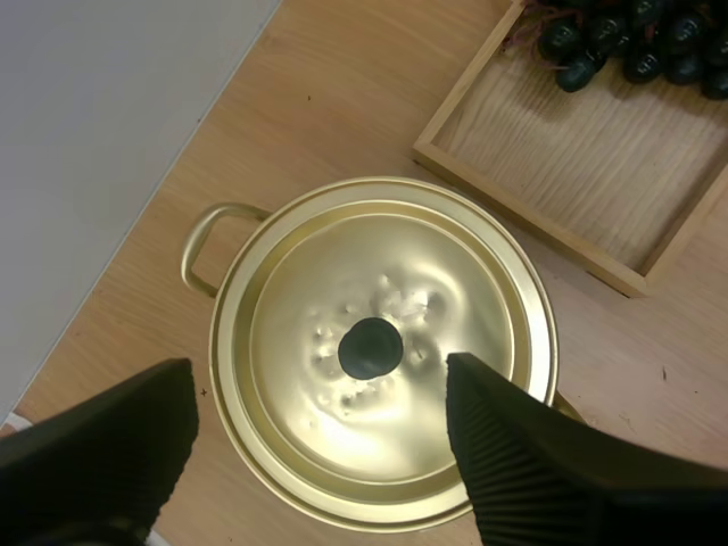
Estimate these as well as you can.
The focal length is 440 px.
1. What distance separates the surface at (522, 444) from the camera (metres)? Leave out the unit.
0.072
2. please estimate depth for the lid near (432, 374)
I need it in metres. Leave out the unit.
0.211
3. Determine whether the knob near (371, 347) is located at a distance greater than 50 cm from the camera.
No.
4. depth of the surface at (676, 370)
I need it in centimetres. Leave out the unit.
26.0
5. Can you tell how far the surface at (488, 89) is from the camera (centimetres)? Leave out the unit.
28.1
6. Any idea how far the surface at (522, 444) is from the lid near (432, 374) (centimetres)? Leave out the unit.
14.0
